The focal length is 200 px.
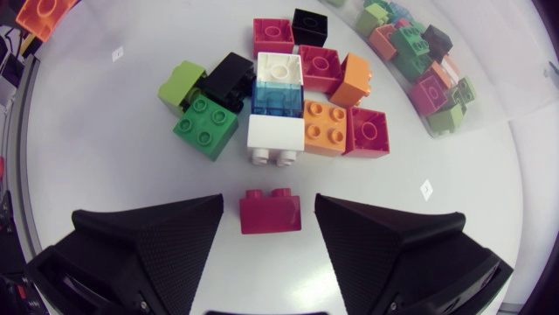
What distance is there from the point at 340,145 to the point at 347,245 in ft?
0.226

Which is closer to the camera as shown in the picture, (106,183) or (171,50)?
(106,183)

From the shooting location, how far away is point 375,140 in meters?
0.131

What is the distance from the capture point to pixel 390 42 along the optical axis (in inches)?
5.77

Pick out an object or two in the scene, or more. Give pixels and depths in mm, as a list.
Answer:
- dark red studded brick (272, 214): 99 mm

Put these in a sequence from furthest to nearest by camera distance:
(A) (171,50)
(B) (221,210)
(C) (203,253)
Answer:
(A) (171,50) > (B) (221,210) > (C) (203,253)

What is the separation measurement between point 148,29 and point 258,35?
134mm

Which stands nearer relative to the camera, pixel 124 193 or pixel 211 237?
pixel 211 237

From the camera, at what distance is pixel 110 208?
11.6 cm

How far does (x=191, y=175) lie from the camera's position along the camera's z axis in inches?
5.12

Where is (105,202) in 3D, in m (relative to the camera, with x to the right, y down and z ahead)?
(-0.137, 0.045, 0.116)

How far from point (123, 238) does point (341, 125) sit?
13.1cm

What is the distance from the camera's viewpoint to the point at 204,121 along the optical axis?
0.121 metres

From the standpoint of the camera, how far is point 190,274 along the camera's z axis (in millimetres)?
69

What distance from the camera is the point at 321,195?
10.6 centimetres

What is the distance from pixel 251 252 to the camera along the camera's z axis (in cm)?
12.1

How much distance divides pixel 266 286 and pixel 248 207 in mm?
69

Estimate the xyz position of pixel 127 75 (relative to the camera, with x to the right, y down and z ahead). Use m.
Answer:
(-0.139, -0.069, 0.146)
